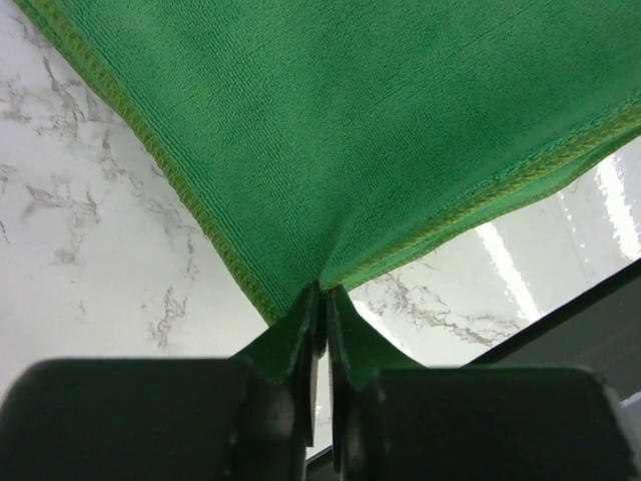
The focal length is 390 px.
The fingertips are 4.9cm off the table.
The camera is 17.1cm above the table.
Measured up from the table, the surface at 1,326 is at 0.0cm.
